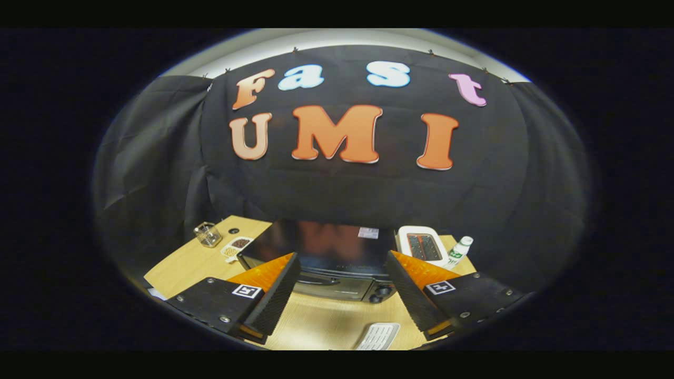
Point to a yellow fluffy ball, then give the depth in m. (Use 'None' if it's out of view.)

None

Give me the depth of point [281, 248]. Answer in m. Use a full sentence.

In this image, the depth of point [281, 248] is roughly 0.383 m.

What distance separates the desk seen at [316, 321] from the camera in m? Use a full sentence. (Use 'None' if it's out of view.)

The camera depth at the desk seen at [316, 321] is 0.316 m.

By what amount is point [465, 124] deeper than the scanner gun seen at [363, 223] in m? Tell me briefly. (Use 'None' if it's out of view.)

None

